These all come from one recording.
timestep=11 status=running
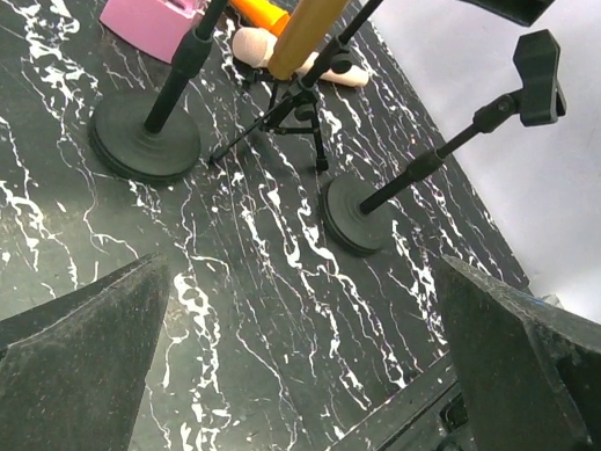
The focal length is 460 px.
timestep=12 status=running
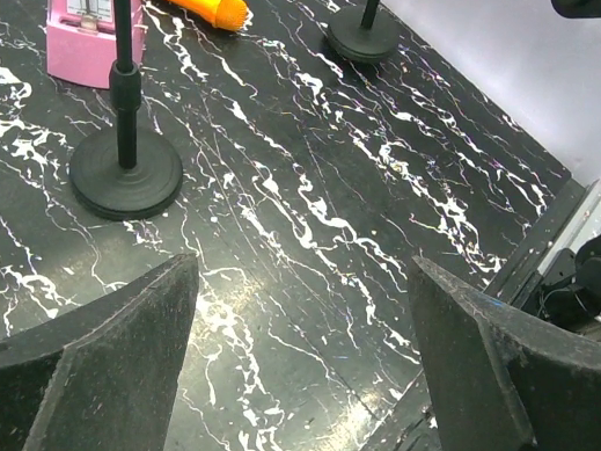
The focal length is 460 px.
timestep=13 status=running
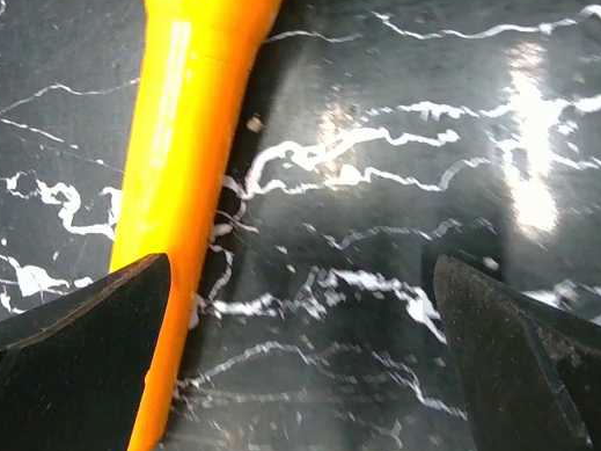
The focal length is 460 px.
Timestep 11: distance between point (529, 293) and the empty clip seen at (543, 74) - 475 mm
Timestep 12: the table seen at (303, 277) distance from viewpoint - 474 mm
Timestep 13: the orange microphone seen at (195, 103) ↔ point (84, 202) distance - 85 mm
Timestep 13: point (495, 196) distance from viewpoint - 158 mm
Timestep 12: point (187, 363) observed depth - 401 mm
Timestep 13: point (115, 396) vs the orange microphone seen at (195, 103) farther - The orange microphone seen at (195, 103)
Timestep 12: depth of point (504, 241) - 583 mm
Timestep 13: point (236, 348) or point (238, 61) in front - Point (238, 61)
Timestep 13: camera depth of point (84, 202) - 200 mm
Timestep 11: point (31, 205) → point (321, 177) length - 329 mm
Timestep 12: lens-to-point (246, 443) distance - 385 mm
